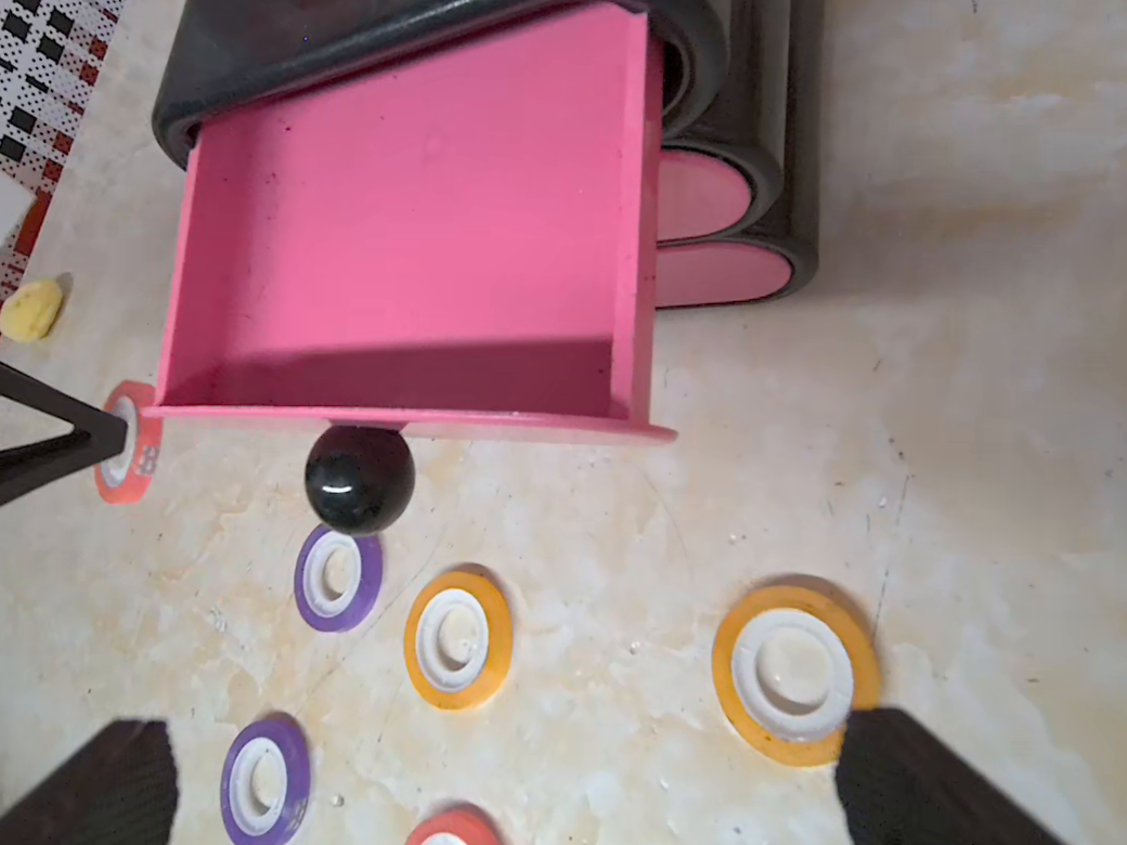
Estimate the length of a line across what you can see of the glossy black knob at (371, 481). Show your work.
Real size ≈ 3.0 cm
Opposite edges: (305, 481), (414, 481)
Apparent size = 414 − 305 = 109 px
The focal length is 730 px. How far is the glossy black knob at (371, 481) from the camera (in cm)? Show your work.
Depth = focal length × real size ÷ apparent size = 730 × 3.0 ÷ 109 = 20.1 cm
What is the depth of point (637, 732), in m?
0.28
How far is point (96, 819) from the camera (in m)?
0.08
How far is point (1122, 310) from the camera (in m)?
0.24
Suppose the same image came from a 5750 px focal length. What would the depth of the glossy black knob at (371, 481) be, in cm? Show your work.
Depth = focal length × real size ÷ apparent size = 5750 × 3.0 ÷ 109 = 158.3 cm
